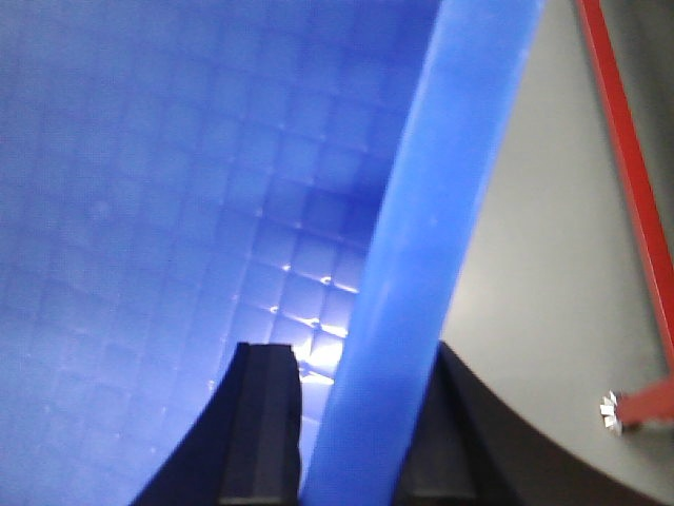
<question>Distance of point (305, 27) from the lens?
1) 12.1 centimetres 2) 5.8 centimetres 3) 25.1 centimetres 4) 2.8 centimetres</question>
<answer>3)</answer>
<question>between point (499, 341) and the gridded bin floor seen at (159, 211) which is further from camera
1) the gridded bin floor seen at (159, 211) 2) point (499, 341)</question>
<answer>2)</answer>
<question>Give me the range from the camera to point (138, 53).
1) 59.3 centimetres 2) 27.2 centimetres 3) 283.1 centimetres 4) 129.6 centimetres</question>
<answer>2)</answer>
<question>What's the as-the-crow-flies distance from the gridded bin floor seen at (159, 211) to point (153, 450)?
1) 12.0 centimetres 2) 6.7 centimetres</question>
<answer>1)</answer>
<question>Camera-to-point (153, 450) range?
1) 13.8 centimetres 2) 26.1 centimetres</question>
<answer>2)</answer>
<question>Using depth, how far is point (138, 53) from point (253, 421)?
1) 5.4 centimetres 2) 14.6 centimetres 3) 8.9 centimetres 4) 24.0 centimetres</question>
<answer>4)</answer>
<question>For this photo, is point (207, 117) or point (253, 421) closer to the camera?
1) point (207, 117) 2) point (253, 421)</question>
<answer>2)</answer>
